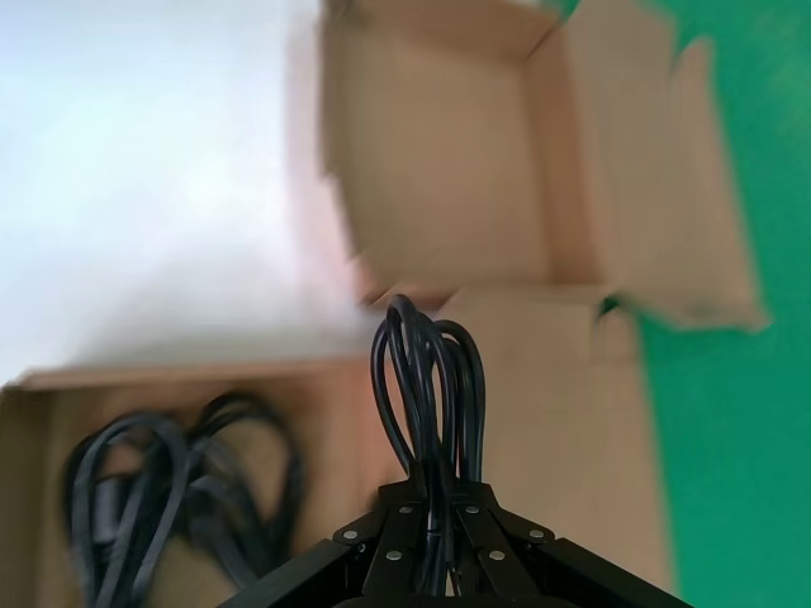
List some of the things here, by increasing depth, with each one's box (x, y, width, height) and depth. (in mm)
brown cardboard box: [0, 360, 397, 248], 317 mm
brown cardboard box: [322, 0, 441, 327], 407 mm

